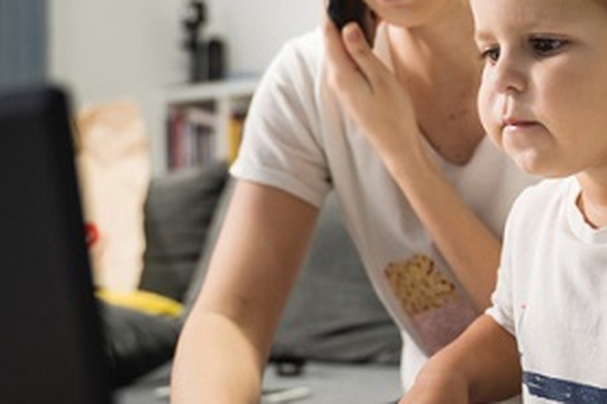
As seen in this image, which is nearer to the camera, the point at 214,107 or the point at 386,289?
the point at 386,289

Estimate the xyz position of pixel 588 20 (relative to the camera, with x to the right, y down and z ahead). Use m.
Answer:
(0.20, -0.13, 0.81)

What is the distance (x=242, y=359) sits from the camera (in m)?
1.13

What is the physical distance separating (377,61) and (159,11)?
10.8 feet

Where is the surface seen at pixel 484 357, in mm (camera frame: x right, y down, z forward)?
(146, 126, 954)

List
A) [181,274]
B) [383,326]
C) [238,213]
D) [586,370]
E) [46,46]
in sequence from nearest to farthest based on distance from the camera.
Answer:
[586,370], [238,213], [383,326], [181,274], [46,46]

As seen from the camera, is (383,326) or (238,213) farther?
(383,326)

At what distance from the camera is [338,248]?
249 centimetres

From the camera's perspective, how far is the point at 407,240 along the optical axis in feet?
4.14

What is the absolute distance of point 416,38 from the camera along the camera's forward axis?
130 centimetres

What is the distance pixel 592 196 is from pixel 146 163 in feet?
9.95

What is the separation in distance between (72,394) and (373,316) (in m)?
2.05

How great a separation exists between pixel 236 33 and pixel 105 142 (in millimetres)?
725

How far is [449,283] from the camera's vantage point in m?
1.24

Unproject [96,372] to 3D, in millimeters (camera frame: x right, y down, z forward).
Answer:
(-68, 56, 395)

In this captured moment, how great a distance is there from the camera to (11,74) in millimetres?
3982

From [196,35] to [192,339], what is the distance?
331cm

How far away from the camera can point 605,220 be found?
0.87 meters

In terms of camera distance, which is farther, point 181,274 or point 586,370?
point 181,274

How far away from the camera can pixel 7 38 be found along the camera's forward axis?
3954 mm

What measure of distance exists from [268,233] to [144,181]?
2.60 meters

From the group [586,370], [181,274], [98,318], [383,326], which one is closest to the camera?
[98,318]

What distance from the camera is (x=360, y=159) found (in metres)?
1.28
